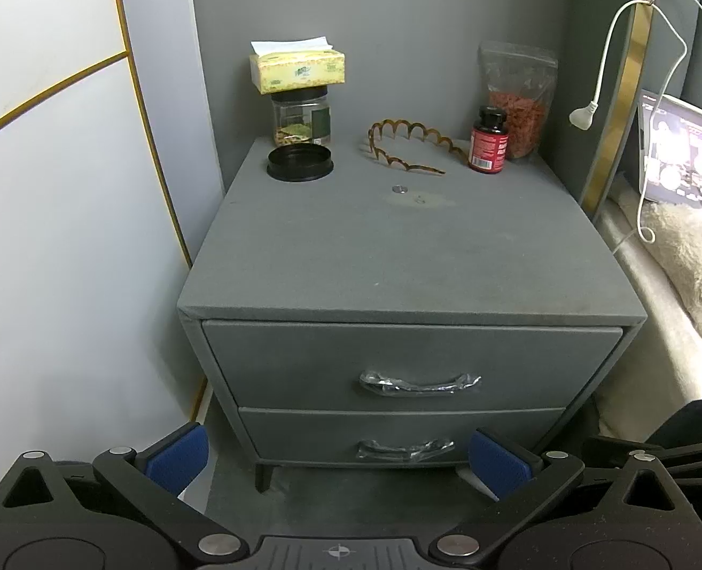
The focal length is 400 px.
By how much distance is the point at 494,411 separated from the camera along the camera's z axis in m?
0.482

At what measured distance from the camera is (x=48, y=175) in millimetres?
299

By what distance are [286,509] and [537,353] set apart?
547 millimetres

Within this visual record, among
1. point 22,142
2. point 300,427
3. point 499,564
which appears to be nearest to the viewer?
point 499,564

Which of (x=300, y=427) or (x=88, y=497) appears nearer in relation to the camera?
(x=88, y=497)

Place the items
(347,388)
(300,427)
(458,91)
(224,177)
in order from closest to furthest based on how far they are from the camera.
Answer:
(347,388)
(300,427)
(458,91)
(224,177)

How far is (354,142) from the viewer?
620 mm

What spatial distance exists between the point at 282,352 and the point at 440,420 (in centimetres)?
23.8

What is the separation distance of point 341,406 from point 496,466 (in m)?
0.386

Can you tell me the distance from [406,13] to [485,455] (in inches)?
25.06

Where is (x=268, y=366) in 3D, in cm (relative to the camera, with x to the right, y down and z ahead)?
(-8.8, 8.6, 41.3)

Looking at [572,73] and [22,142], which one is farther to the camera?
[572,73]

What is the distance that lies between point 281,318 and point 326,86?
1.283ft

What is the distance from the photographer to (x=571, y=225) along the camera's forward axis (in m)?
0.471

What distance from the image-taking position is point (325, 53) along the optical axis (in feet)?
1.652

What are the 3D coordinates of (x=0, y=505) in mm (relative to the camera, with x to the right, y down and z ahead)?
(-78, 44, 53)

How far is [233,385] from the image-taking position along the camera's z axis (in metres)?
0.443

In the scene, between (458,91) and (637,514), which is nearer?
(637,514)

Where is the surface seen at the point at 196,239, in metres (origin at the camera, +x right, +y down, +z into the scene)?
(-0.263, -0.084, 0.656)

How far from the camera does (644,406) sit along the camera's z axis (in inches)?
15.73

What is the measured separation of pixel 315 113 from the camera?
0.566m

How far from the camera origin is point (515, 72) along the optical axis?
1.734ft

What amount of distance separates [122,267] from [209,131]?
1.022 ft
